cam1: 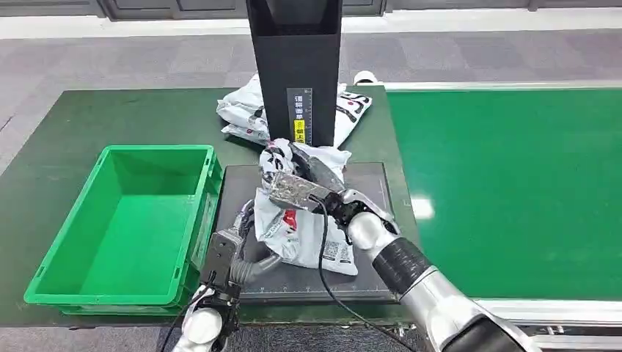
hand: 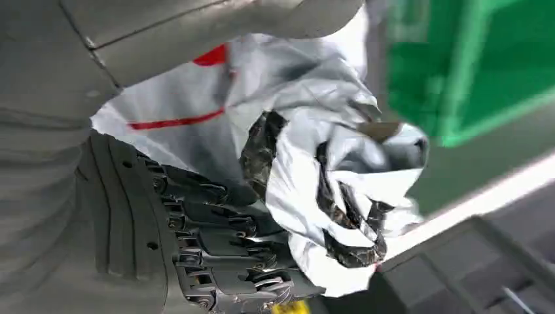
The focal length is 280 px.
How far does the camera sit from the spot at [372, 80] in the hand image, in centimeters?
36.6 cm

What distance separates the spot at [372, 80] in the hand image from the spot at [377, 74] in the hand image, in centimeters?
1.0 cm

